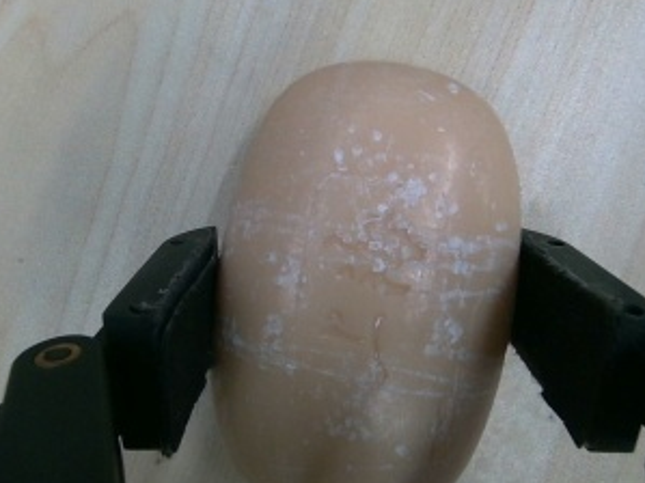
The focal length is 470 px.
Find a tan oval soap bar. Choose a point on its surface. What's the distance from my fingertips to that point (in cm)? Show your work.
Where the fingertips would meet: pixel (359, 262), depth ≈ 11.4 cm
Tan oval soap bar: pixel (367, 261), depth ≈ 7.3 cm
Ahead = object depth − fingertip depth = 7.3 − 11.4 = -4.1 cm
Right of the fingertips ≈ -0.2 cm
Down from the fingertips ≈ -0.3 cm
Straight-line distance = √(ahead² + right² + down²) = √((-4.1)² + (-0.2)² + (-0.3)²) = 4.1 cm
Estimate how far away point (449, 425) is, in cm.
7.7
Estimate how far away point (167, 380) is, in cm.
6.7
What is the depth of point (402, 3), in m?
0.109
